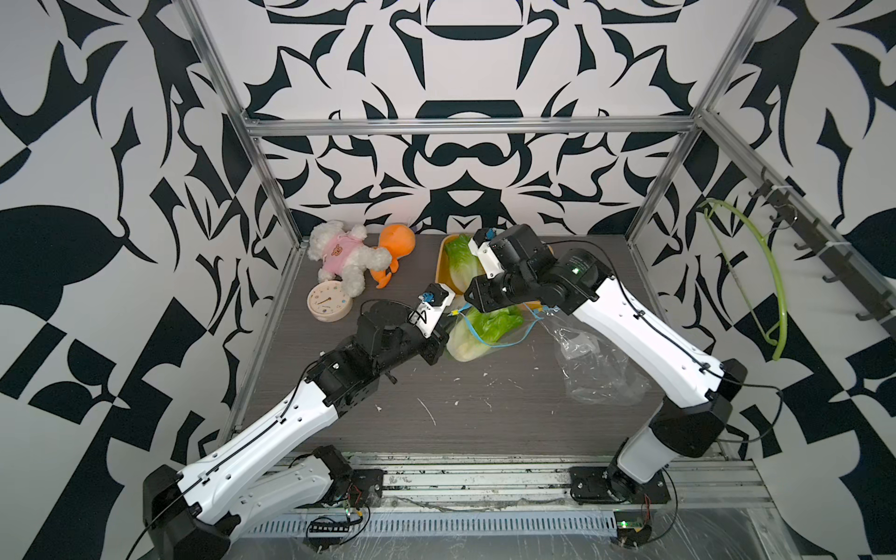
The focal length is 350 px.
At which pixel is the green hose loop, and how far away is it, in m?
(726, 206), 0.822 m
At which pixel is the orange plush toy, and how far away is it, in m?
(399, 240), 1.119 m
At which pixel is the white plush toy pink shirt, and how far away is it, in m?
(342, 254), 1.068 m
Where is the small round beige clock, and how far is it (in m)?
(327, 301), 1.020 m
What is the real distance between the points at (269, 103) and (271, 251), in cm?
43.0
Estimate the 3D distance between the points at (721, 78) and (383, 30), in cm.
81.1
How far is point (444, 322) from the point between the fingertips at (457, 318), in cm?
6.9
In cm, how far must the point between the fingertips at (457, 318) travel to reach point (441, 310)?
10.9
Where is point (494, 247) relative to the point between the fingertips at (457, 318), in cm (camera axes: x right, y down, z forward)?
5.3, -12.8, -16.6
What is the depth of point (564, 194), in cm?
115.2
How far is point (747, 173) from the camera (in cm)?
77.3
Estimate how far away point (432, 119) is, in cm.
93.9
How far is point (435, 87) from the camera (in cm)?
89.4
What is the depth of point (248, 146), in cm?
97.4
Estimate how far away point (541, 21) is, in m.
0.780
